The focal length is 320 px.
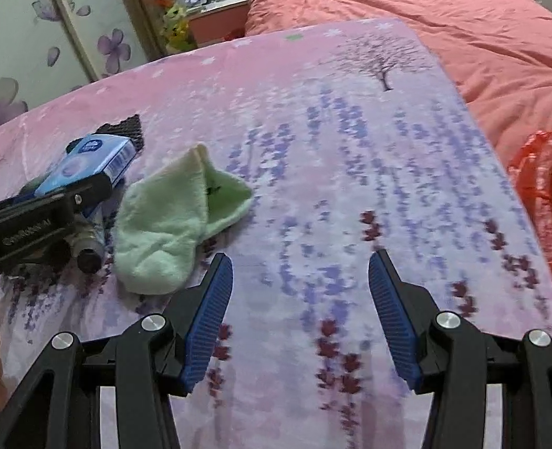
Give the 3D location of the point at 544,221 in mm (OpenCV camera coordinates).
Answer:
(159, 5, 145)

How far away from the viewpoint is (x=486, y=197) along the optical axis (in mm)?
158

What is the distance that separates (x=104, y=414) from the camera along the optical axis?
13.7 centimetres

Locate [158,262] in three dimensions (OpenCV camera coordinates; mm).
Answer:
(-63, 21, 166)

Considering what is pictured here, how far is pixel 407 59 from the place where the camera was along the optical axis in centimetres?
26.3

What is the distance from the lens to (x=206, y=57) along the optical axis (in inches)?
14.47

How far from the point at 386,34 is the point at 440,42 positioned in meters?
0.677

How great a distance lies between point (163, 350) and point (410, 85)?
0.260 metres

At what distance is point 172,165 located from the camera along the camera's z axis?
0.586ft

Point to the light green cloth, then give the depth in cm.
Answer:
(177,221), 17.6 cm

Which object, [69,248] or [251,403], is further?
[69,248]

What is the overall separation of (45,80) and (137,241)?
147.0cm

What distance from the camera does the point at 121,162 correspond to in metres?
0.208

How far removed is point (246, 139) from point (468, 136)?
16.4 cm

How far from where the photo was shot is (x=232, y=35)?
66.94 inches

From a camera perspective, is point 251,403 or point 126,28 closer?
point 251,403

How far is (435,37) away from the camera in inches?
31.33

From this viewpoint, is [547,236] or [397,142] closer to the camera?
[547,236]

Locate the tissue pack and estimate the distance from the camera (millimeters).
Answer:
(93, 163), 193 millimeters
